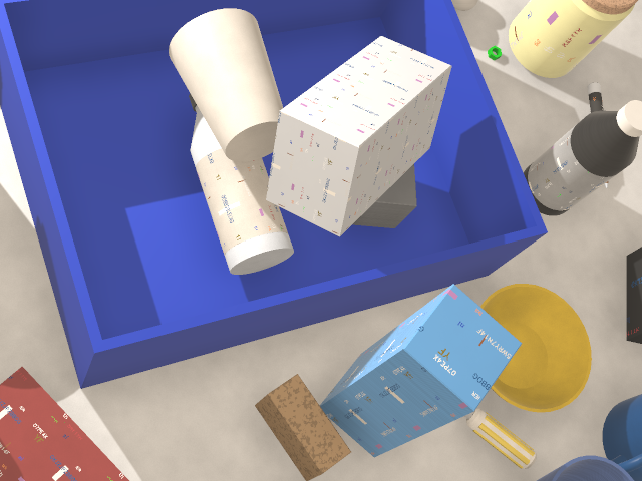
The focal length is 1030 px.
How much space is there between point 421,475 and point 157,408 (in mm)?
240

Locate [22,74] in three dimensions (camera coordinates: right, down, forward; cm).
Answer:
(-23.1, -12.9, 80.1)

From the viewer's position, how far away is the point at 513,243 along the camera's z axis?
885mm

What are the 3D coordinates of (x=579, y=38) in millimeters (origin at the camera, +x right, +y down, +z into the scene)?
(259, -202, 1027)

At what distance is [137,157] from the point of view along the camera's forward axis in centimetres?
93.3

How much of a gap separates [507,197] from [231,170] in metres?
0.248

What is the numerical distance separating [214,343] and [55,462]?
15.6 cm

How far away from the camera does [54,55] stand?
92.0 cm

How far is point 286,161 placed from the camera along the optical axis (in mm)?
815

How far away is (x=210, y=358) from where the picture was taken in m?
0.891

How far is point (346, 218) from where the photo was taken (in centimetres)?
82.0

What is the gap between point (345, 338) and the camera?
934 mm

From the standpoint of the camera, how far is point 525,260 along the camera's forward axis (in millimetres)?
1019

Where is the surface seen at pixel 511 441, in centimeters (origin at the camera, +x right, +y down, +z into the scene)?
(17.1, 18.1, 92.5)

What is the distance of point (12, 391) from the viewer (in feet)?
2.707
